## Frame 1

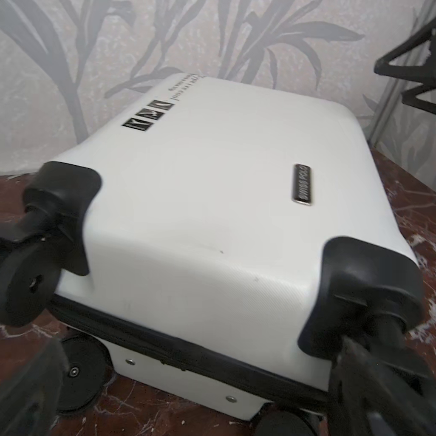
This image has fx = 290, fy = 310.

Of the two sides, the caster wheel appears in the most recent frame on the right.
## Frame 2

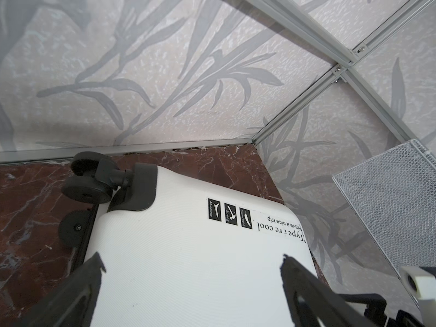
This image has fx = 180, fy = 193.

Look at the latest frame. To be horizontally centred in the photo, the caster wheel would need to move right.
